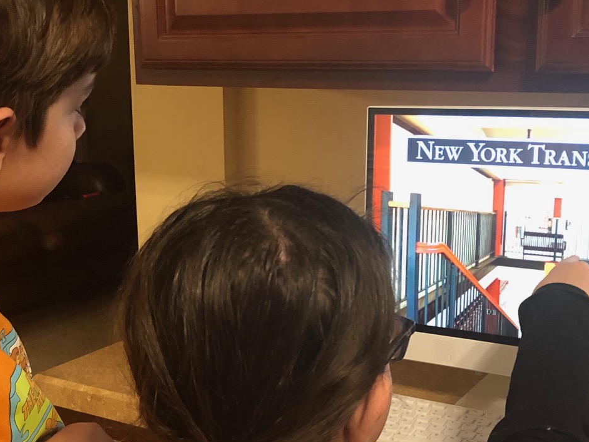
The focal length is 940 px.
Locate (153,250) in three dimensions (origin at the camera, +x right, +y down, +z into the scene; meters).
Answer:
(-0.10, 0.02, 0.69)

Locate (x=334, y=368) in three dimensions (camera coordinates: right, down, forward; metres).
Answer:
(0.03, 0.10, 0.66)

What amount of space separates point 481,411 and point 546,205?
0.95 ft

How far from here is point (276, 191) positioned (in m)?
0.72

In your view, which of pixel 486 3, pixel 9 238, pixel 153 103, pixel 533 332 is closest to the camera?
pixel 533 332

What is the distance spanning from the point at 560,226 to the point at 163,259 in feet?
2.48

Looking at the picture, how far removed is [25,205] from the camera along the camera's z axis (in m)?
0.86

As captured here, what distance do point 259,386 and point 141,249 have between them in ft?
0.47

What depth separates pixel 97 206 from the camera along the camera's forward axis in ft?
15.8

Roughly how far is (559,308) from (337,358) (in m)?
0.42

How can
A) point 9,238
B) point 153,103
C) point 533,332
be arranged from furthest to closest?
point 9,238 > point 153,103 > point 533,332

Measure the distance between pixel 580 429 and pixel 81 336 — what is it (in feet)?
12.5

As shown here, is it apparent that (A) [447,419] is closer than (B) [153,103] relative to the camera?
Yes

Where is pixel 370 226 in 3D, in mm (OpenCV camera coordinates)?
(59, 5, 743)

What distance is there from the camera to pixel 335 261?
67cm

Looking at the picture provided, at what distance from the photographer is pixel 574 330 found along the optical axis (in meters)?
0.96

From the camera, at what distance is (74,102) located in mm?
821

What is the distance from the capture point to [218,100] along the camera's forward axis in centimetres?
171

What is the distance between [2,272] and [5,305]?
0.59 ft

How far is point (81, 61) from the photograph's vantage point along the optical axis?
792mm

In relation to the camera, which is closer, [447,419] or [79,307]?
[447,419]

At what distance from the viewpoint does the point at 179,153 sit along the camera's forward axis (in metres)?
1.77

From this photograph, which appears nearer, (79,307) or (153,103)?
(153,103)
